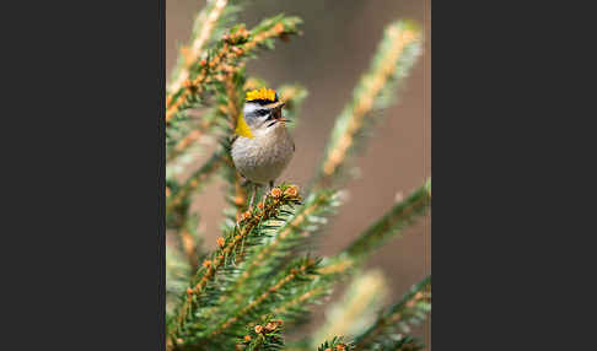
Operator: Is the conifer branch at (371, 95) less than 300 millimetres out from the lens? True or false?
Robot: False.
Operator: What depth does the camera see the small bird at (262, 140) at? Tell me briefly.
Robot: From the lens, the small bird at (262, 140) is about 47.8 centimetres away.
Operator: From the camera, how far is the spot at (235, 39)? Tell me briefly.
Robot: Measured from the camera, the spot at (235, 39) is 47.9 centimetres away.
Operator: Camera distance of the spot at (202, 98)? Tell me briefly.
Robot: The distance between the lens and the spot at (202, 98) is 50.0 centimetres.
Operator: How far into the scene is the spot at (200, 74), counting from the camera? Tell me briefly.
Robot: Looking through the camera, the spot at (200, 74) is about 49.2 centimetres away.
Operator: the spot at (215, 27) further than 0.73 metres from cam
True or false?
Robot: False.
